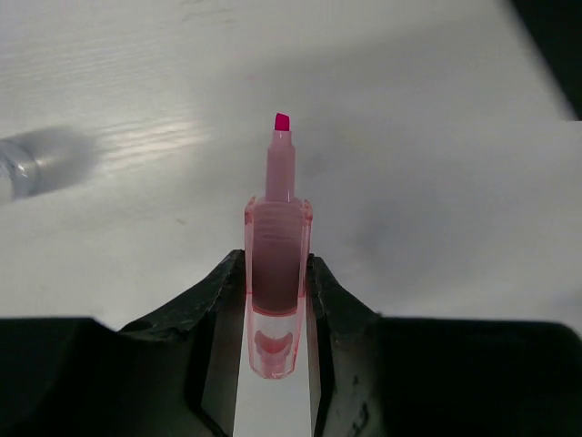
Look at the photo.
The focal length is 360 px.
[request] Less than 11 in from the camera: is that where the point at (x=277, y=259) is?
[reply] Yes
[request] Could you estimate how far the pink highlighter at (x=275, y=228) is from the camera?
[reply] The pink highlighter at (x=275, y=228) sits about 5.3 in away.
[request] How much distance separates the camera from the point at (x=395, y=288)?
[reply] I'd estimate 10.2 in.
[request] Give the 3D distance separating the point at (x=205, y=198) and the point at (x=459, y=167).
[reply] Roughly 6.8 in.
[request] Distance from camera: which is greater, the point at (x=572, y=132) or the point at (x=205, y=198)?
[reply] Farther: the point at (x=572, y=132)
[request] Are the camera and the point at (x=289, y=34) separated by more than 6 in?
[reply] Yes
[request] How far off is the pink highlighter at (x=275, y=228) from the point at (x=289, y=34)?
[reply] About 5.1 in apart.
[request] Is the point at (x=416, y=209) nearer than 5 in to the camera or not?
[reply] No
